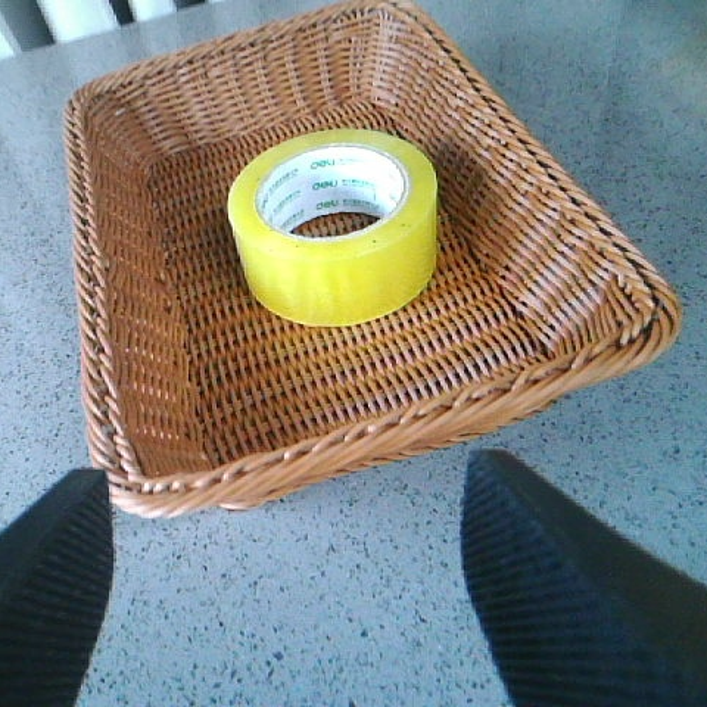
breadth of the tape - 10 centimeters
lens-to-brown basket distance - 36 centimeters
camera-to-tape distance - 35 centimeters
